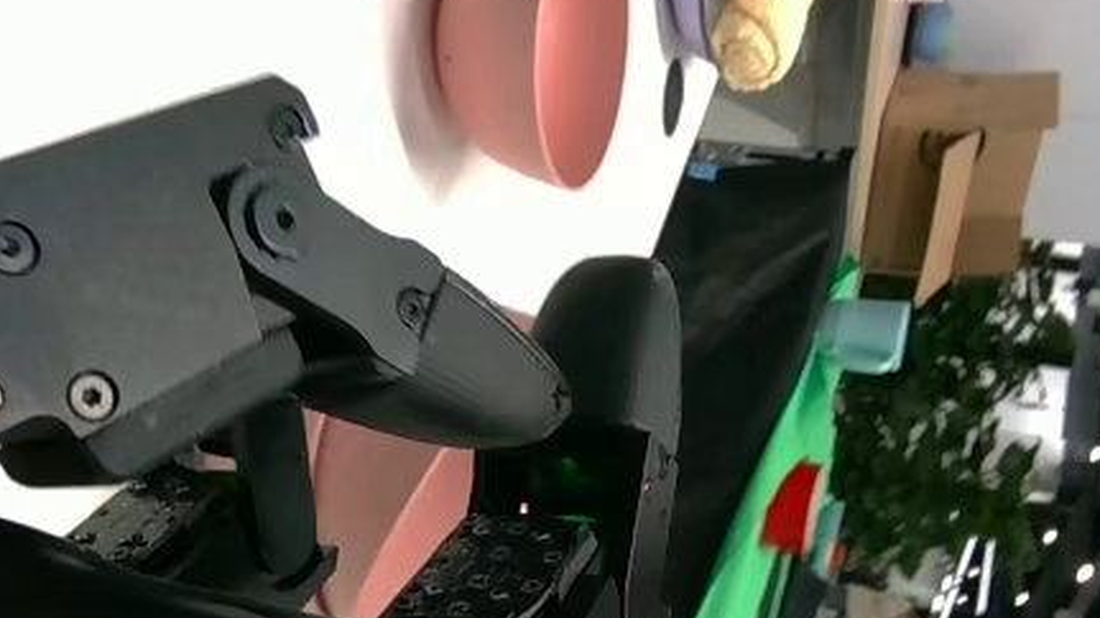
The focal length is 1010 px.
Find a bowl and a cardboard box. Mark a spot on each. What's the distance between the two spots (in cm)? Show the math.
Bowl: pixel (534, 3), depth ≈ 36.1 cm
Cardboard box: pixel (960, 139), depth ≈ 162.0 cm
Offset in the image plane ≈ 78.4 cm
Depth offset = 162.0 − 36.1 = 125.9 cm
Straight-line distance = √(offset in the image plane² + depth offset²) = √(78.4² + 125.9²) = 148.3 cm
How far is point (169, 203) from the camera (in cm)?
8.1
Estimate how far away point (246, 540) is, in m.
0.118
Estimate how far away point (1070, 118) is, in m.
1.771
